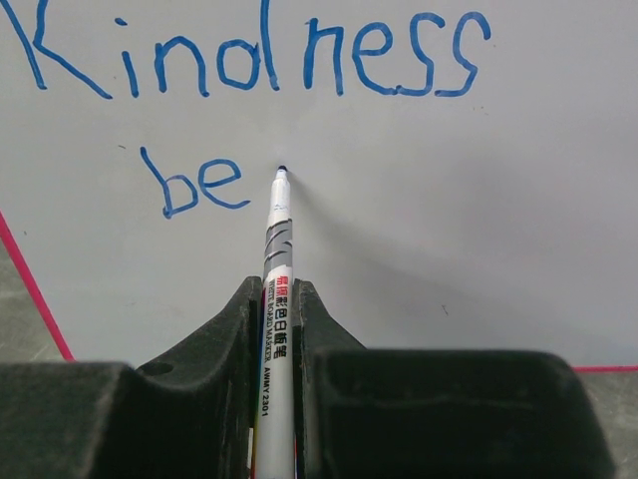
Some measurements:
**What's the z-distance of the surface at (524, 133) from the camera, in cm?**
The camera is 18.8cm from the surface at (524, 133).

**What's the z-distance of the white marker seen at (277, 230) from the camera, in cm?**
The camera is 15.4cm from the white marker seen at (277, 230).

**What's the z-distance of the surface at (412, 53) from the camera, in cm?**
The camera is 16.2cm from the surface at (412, 53).

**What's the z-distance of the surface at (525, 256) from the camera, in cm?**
The camera is 23.9cm from the surface at (525, 256).

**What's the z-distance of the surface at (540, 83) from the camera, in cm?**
The camera is 17.3cm from the surface at (540, 83).

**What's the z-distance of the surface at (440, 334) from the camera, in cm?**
The camera is 27.8cm from the surface at (440, 334).

